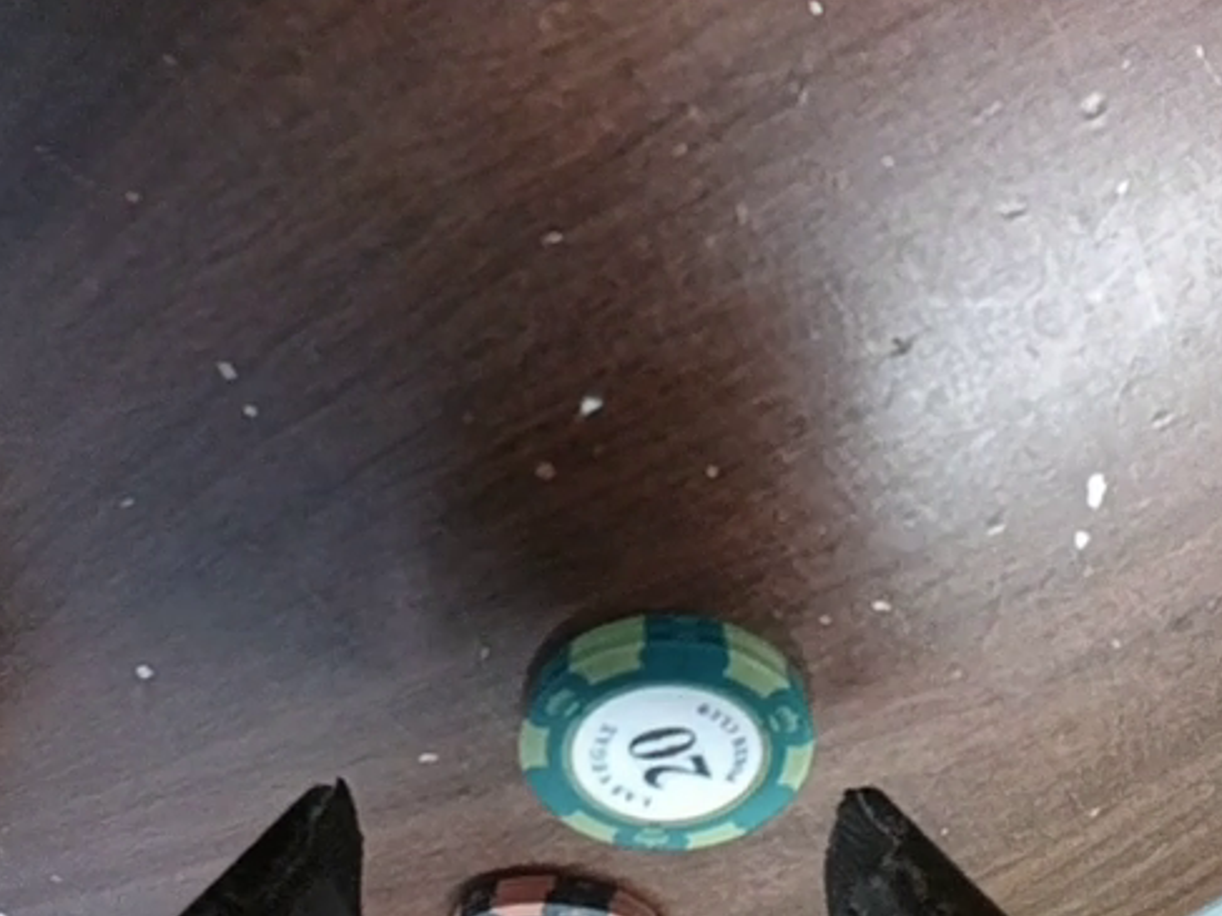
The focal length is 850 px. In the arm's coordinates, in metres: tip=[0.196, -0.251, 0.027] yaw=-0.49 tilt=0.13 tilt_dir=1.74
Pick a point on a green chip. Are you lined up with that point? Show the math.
Green chip: pixel (666, 739)
Where the gripper would land: (601, 758)
Error right in the picture: about 0.009 m
Error up in the picture: about 0.004 m
Picture right, in the arm's axes = (cos(yaw), sin(yaw)) = (cos(-0.49), sin(-0.49)) = (0.882, -0.471)
Picture up, in the arm's axes = (-sin(yaw), cos(yaw)) = (0.471, 0.882)
Move = error right * picture right + error up * picture up = 0.009 * (0.882, -0.471) + 0.004 * (0.471, 0.882) = (0.010, -0.001) m
Goal = tip + move = (0.196, -0.251) + (0.010, -0.001) = (0.206, -0.252) m
Distance to move = sqrt(0.010^2 + (-0.001)^2) = 0.010 m
Lined up (within 0.02 m)? 0.010 < 0.02, so yes
